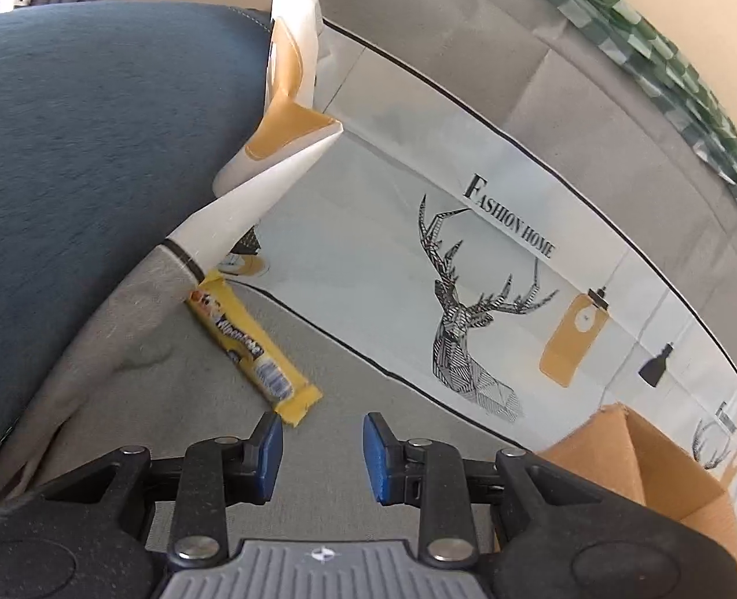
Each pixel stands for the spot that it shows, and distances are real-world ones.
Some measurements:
The spot at (228, 348) lies at a distance from the spot at (132, 459) of about 19.3 centimetres.
From where the picture was taken, the spot at (562, 306) is about 48.1 centimetres away.
From the spot at (494, 194) to the spot at (562, 306) it is 15.8 centimetres.
Relative to the camera, the spot at (352, 432) sits at a depth of 29.0 centimetres.
Of the spot at (228, 348) and the spot at (458, 108), the one sitting further away is the spot at (458, 108).
The segment joining the spot at (430, 393) and the spot at (458, 108) has a length of 28.5 centimetres.
Depth comparison of the spot at (494, 194) and the spot at (430, 393): the farther is the spot at (494, 194).
